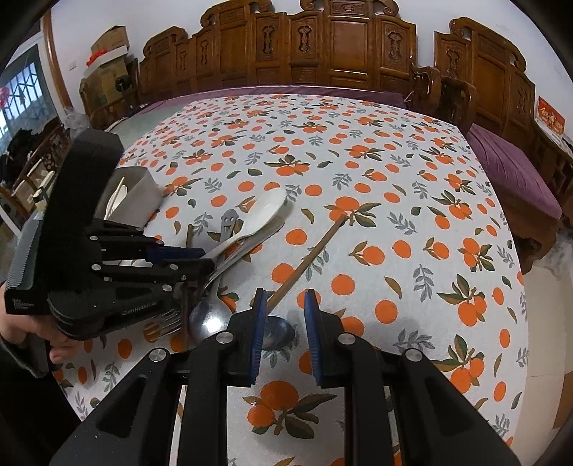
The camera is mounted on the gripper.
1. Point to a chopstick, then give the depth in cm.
(307, 258), 21 cm
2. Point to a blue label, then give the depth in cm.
I can't spot any blue label.
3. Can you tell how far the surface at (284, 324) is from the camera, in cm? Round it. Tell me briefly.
16 cm from the camera.
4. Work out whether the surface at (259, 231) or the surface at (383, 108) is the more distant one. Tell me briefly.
The surface at (383, 108) is the farther one.
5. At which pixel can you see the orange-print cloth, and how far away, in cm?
(376, 179), 27 cm
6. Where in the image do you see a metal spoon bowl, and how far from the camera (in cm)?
(277, 333), 15 cm
